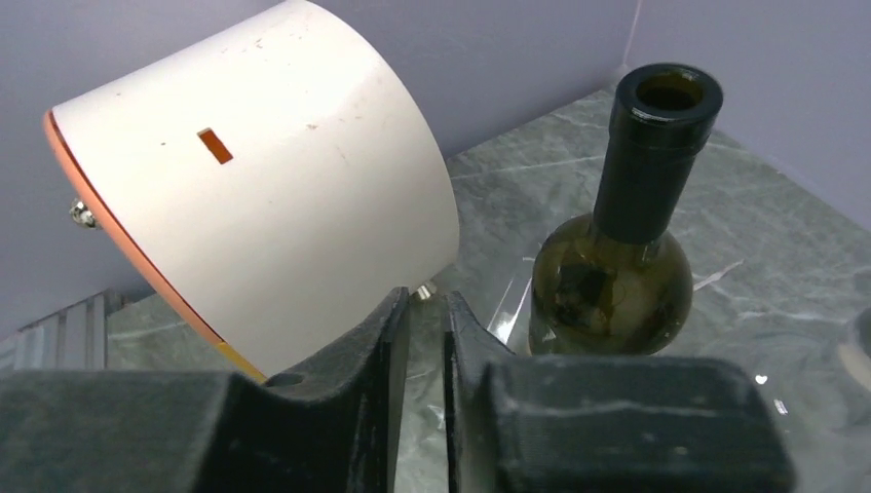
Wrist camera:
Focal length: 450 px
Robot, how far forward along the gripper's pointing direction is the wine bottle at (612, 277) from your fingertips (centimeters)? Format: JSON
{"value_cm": 2.6}
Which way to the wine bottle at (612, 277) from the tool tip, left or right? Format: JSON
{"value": "right"}
